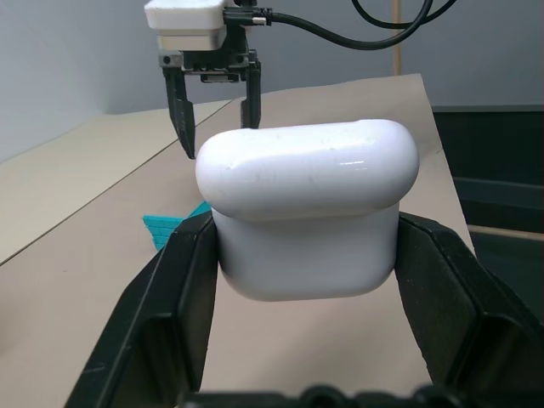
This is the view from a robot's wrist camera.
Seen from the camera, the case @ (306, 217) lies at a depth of 7.7 cm.
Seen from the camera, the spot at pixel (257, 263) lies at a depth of 8.6 cm.
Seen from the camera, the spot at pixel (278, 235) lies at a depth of 8.3 cm.
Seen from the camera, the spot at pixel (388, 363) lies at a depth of 13.6 cm.
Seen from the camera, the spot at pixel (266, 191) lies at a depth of 7.1 cm.
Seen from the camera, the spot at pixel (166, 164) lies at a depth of 43.5 cm.
